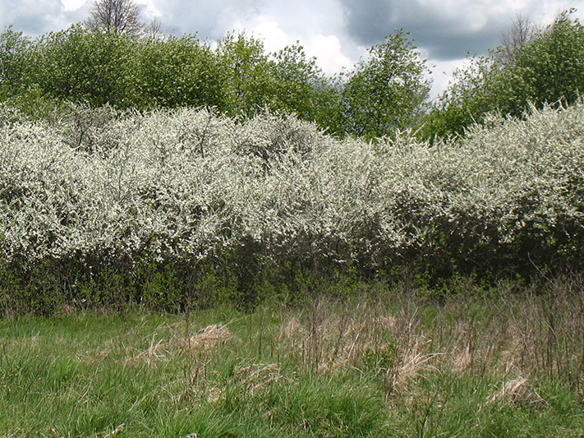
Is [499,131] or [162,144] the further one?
[162,144]

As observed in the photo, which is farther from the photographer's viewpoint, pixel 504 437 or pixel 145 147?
pixel 145 147

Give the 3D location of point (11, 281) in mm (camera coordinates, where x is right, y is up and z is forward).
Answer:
(-4012, -901, 9299)

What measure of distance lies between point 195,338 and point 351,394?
235cm

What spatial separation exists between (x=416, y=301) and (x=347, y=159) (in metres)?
5.39

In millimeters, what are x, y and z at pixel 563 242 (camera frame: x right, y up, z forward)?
(4304, -378, 11774)

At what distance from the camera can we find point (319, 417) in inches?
175

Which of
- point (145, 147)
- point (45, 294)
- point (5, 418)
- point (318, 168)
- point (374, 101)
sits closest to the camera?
point (5, 418)

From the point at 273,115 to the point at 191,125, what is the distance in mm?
3542

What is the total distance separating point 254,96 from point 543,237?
22.7m

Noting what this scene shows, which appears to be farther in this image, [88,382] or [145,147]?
[145,147]

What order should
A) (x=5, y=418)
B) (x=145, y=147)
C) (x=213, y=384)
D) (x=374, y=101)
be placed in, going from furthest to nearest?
(x=374, y=101), (x=145, y=147), (x=213, y=384), (x=5, y=418)

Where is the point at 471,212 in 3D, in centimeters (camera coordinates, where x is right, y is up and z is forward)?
(273, 11, 1111)

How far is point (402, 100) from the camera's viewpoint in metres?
31.2

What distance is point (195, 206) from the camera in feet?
35.1

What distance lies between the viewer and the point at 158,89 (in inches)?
1154

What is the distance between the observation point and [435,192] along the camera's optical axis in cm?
1121

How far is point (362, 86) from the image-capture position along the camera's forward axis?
31.4 metres

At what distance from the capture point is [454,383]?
17.2 ft

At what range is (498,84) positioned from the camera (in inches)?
1202

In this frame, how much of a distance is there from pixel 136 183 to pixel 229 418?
6.73 meters

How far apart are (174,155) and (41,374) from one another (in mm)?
7561

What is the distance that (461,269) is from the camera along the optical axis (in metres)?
11.5
